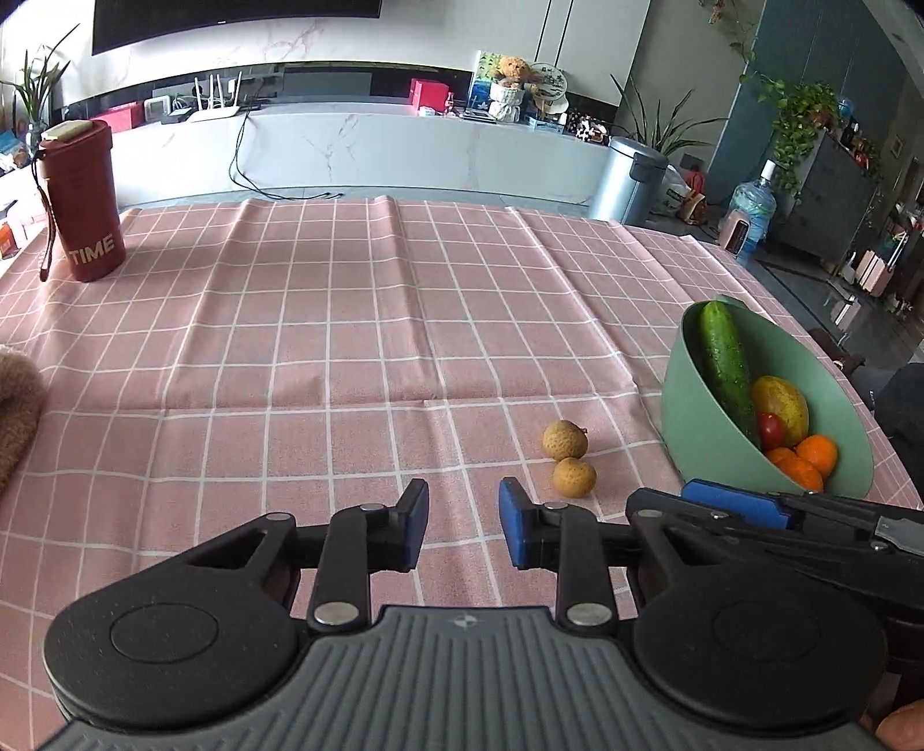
Which side of the small brown fruit at <563, 439> is the inner side, facing the red tomato at <771, 428>, in the image, left or right? Right
Compared with the left side of the image, does the right side show more or less of the red tomato at <771, 428>? More
In the camera image, the cucumber at <726, 374> is absent from which side of the small brown fruit at <563, 439>: left or right? Left
If you covered the right half of this photo with your hand, would most of the grey bin at <630, 183> still be visible? No
